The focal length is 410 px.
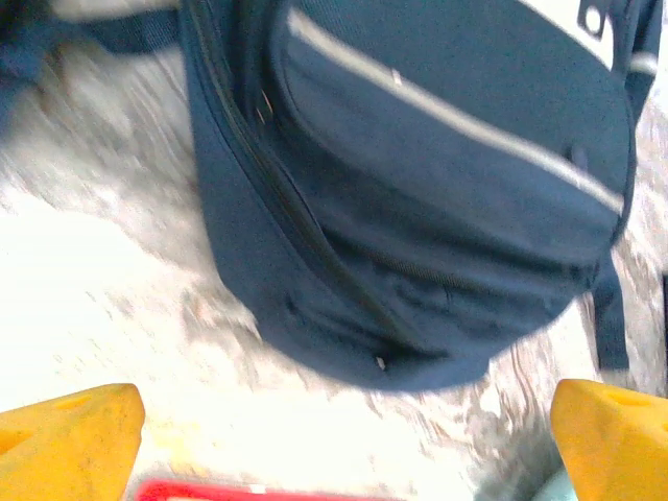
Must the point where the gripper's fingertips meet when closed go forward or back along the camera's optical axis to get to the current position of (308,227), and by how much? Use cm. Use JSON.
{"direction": "forward", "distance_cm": 6.6}

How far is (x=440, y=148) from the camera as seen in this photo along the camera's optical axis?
0.223m

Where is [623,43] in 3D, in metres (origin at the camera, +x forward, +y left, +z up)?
(0.336, -0.242, 0.172)

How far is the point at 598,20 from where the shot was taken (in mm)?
317

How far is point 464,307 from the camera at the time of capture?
217 mm

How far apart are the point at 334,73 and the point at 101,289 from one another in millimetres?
148

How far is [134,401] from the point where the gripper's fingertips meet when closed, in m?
0.047

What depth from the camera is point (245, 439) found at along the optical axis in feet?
0.675

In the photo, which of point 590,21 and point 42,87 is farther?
point 590,21

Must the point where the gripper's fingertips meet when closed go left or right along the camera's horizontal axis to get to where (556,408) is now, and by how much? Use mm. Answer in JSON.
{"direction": "right", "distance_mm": 49}

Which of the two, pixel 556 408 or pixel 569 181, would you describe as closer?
pixel 556 408

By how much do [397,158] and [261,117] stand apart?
7.0cm

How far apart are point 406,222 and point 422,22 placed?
0.118 meters

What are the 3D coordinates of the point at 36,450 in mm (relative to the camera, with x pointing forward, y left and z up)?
(64, 47, -32)

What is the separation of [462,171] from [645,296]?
0.332 meters

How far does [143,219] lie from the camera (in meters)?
0.194

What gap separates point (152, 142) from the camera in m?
0.200

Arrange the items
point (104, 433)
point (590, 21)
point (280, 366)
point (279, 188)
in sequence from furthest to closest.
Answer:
point (590, 21)
point (280, 366)
point (279, 188)
point (104, 433)

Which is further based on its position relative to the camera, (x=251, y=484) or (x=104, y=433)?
(x=251, y=484)

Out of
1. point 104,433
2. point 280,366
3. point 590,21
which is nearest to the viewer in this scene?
point 104,433

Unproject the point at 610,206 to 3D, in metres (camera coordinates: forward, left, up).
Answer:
(0.279, -0.192, 0.031)

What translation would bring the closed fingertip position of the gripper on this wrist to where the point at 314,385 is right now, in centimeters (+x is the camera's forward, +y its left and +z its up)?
(13.5, 1.1, -4.1)

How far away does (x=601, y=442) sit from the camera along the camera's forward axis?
76 mm

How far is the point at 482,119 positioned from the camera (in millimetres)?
243

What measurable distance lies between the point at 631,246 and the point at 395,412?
337 millimetres

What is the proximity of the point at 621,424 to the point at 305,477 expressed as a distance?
0.611ft

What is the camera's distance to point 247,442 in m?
0.206
